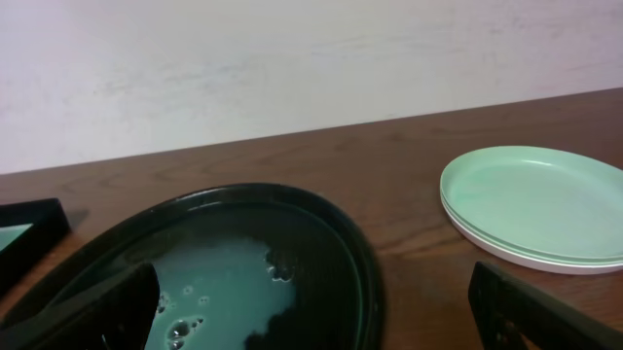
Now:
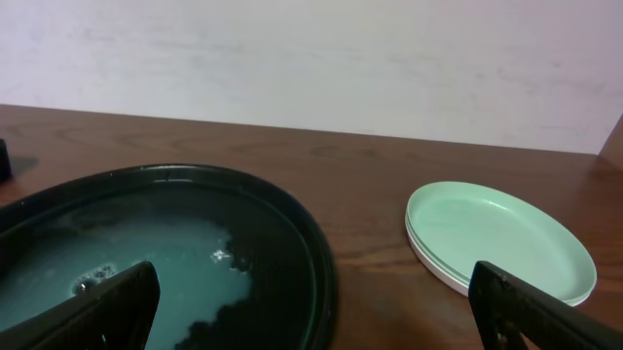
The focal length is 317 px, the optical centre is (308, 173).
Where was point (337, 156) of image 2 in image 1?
[360, 147]
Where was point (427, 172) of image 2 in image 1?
[457, 144]
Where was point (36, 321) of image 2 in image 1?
on the gripper
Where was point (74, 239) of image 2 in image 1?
hidden
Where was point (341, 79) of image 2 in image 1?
[349, 71]
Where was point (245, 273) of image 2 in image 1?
[289, 281]
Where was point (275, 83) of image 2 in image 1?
[286, 90]
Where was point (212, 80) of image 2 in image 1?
[226, 101]
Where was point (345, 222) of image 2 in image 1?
[379, 212]
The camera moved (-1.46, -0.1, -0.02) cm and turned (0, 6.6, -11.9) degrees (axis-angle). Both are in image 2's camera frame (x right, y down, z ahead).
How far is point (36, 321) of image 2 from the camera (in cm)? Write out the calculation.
In image 1: it moves with the camera, so can't triangulate
Estimated depth ≈ 6.1 cm
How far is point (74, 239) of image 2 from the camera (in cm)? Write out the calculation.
In image 1: hidden, so can't triangulate
Estimated depth ≈ 32.1 cm
